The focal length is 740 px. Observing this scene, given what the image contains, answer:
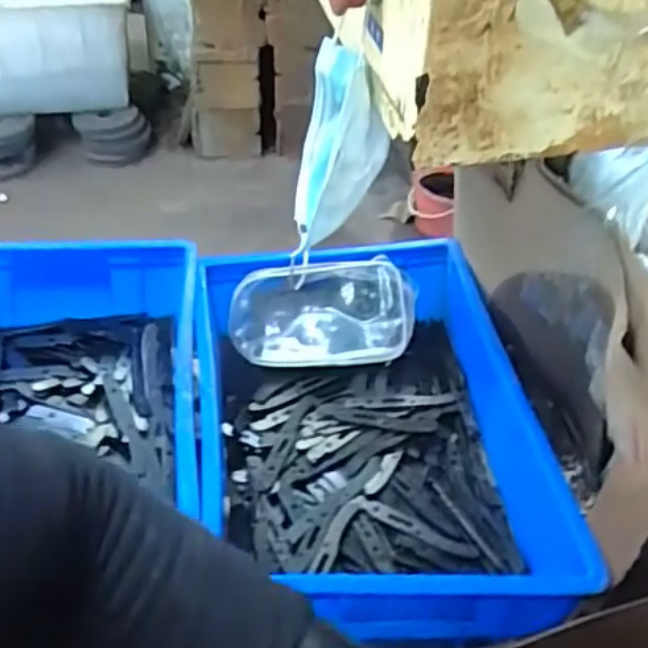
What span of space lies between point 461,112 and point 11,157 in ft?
6.406

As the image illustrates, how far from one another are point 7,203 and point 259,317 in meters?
1.555

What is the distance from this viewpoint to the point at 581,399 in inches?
26.36

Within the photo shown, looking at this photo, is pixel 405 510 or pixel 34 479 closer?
pixel 34 479

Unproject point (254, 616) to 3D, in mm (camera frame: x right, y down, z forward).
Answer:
(-29, 122, 323)

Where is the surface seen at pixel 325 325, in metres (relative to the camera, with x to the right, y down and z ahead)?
(0.002, 0.000, 0.803)

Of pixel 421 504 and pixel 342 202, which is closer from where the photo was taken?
pixel 342 202

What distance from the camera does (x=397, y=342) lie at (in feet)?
2.639

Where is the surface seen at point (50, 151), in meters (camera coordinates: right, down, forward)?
(-0.792, -0.502, 2.116)

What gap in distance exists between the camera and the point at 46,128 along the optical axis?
6.949ft

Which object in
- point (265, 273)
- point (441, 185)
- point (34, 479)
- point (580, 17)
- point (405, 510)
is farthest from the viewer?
point (441, 185)

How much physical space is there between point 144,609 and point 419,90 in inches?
12.38

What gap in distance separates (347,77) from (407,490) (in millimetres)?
401

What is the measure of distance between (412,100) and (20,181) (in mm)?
1918

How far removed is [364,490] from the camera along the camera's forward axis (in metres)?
0.726

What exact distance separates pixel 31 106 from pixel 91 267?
57.31 inches

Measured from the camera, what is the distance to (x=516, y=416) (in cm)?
70.9

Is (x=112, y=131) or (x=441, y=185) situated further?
(x=112, y=131)

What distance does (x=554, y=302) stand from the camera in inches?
25.99

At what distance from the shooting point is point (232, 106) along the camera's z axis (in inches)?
80.81

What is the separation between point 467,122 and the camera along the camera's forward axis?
45.8 centimetres

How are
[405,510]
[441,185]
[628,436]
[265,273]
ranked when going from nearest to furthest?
[628,436] → [405,510] → [265,273] → [441,185]

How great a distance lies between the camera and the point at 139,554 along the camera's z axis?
0.310 m
